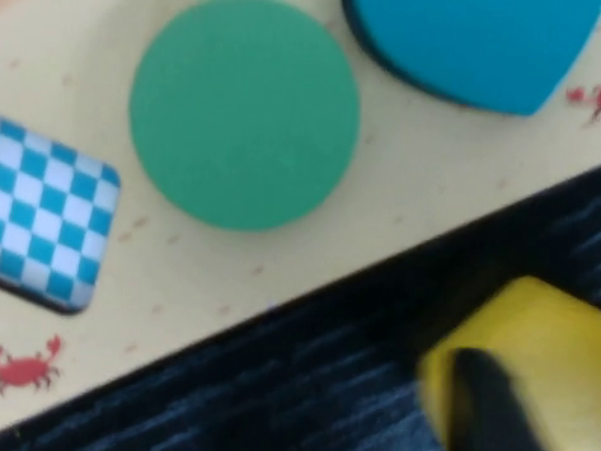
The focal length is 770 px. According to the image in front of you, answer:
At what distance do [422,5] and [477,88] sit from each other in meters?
0.01

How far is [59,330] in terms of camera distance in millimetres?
122

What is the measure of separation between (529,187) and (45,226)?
0.08 metres

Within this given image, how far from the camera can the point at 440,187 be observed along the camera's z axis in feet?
0.39

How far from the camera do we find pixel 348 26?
0.11 metres

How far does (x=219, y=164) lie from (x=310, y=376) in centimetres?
4.3

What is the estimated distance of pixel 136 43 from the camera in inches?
4.48

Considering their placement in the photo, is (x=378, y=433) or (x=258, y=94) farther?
(x=378, y=433)

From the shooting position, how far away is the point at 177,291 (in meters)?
0.12

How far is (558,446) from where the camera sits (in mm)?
118

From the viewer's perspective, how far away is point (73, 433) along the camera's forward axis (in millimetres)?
133

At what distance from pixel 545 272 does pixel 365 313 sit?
31 millimetres

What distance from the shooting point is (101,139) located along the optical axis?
0.380 ft

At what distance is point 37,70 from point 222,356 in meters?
0.06

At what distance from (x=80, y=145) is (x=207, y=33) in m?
0.03

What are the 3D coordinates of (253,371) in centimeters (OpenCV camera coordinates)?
(-0.8, 2.5, 13.3)

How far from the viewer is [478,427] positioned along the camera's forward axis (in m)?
0.09

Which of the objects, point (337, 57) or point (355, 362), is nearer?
point (337, 57)

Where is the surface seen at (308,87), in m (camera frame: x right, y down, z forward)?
(0.001, -0.020, 0.109)

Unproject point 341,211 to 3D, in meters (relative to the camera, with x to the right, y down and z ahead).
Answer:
(0.006, -0.002, 0.119)

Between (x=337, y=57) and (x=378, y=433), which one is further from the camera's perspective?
(x=378, y=433)
